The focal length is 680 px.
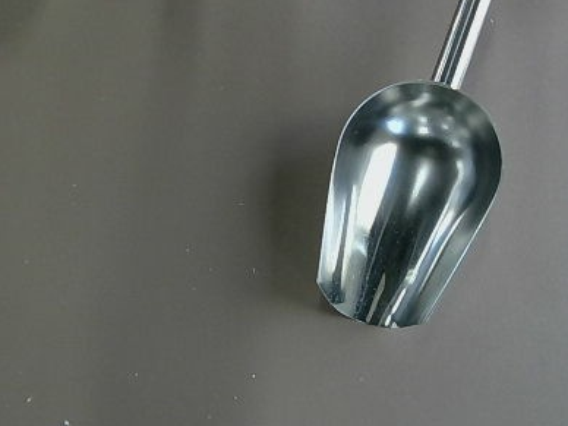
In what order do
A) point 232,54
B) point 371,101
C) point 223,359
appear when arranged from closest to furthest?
point 371,101 < point 223,359 < point 232,54

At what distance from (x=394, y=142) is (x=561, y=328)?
15.3 centimetres

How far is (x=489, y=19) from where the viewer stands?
43.6cm

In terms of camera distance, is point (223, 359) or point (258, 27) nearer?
point (223, 359)

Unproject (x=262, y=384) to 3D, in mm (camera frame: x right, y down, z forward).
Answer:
(-12, 103, 411)

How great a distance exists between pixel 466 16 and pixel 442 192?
104 millimetres

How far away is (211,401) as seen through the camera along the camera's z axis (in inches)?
16.23

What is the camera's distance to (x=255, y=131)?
437mm

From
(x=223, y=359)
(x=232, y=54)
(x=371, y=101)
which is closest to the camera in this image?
(x=371, y=101)

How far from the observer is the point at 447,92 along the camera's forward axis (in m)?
0.383

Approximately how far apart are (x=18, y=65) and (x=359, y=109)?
22.8 cm

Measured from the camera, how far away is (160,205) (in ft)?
1.424

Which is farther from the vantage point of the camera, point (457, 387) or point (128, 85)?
point (128, 85)

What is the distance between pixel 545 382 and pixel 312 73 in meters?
0.242

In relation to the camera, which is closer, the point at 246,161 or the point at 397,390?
the point at 397,390

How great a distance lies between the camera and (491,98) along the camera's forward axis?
1.402ft

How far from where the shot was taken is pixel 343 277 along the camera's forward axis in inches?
15.92

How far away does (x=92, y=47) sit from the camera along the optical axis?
454 millimetres

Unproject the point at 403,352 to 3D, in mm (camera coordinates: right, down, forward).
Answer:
(72, 85, 407)

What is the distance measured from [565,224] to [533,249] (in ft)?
0.086

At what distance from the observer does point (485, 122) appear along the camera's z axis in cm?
38.1

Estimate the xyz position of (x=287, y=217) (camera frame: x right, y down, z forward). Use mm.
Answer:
(2, 3, 426)

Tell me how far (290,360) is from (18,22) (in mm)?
282
